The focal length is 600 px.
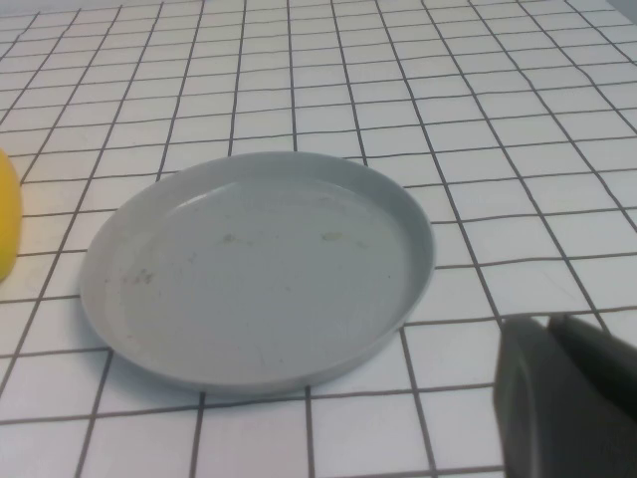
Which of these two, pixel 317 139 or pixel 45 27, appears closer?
pixel 317 139

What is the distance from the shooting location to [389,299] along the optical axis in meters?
0.31

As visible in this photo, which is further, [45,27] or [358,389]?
[45,27]

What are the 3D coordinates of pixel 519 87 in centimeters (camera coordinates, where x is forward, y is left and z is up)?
(49.4, -16.4, 13.4)

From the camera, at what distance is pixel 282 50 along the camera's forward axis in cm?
58.1

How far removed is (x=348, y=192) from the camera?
0.38 meters

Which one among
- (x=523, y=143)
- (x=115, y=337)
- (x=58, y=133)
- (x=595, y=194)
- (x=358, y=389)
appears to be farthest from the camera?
(x=58, y=133)

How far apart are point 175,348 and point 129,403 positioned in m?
0.04

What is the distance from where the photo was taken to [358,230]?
35.6 cm

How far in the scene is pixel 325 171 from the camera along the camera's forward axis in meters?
0.39

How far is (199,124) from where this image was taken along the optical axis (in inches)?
18.64

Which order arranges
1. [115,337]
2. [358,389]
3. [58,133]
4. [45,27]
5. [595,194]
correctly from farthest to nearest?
[45,27], [58,133], [595,194], [115,337], [358,389]

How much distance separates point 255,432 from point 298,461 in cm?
2.3

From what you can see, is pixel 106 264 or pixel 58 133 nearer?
pixel 106 264

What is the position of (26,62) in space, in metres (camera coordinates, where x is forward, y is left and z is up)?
(0.588, 0.280, 0.183)

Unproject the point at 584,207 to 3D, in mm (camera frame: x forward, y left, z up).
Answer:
(366, -161, 27)

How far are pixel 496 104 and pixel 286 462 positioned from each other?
33.9 cm

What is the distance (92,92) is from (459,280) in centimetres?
37.4

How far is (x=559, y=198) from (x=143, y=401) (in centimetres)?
26.8

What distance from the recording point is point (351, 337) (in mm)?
294

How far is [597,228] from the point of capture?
35.0 centimetres

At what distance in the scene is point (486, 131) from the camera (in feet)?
1.45

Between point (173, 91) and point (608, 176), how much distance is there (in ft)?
1.15
